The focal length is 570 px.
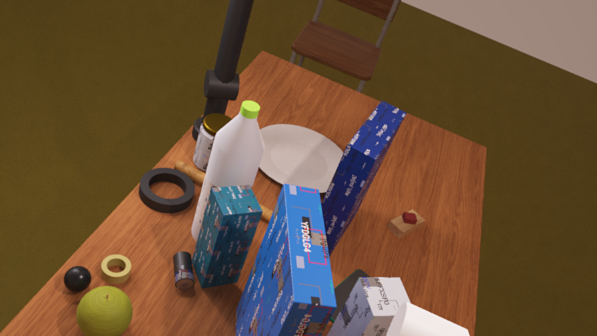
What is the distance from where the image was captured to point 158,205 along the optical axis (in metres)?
1.125

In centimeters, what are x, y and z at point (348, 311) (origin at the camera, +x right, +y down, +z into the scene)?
(8.0, 23.1, 92.8)

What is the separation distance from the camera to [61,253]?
211.9cm

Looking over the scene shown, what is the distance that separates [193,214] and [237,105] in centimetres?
43.0

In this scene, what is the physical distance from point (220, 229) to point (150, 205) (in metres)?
0.260

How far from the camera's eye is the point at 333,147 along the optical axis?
1458 mm

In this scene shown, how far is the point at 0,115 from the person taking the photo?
257.4cm

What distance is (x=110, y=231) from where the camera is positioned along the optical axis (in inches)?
41.94

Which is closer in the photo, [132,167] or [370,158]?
[370,158]

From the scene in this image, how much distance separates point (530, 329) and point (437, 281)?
5.174 feet

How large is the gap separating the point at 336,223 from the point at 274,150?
36.5cm

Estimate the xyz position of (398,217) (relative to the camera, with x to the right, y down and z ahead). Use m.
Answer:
(0.227, 0.113, 1.309)

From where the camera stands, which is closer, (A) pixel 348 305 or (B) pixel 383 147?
(A) pixel 348 305

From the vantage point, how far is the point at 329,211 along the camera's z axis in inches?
42.51

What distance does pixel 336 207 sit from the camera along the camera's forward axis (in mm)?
1067

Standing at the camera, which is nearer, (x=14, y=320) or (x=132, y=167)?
(x=14, y=320)

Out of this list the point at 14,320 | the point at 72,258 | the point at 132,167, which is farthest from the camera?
the point at 132,167

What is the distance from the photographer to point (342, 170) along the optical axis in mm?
1022

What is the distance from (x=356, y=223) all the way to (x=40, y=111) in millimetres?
1966

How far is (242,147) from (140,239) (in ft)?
0.931

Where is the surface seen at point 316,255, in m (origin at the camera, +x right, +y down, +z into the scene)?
(0.023, 0.111, 0.735)

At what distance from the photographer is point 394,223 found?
129.0cm

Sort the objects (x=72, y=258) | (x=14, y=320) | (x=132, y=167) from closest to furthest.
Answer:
(x=14, y=320)
(x=72, y=258)
(x=132, y=167)
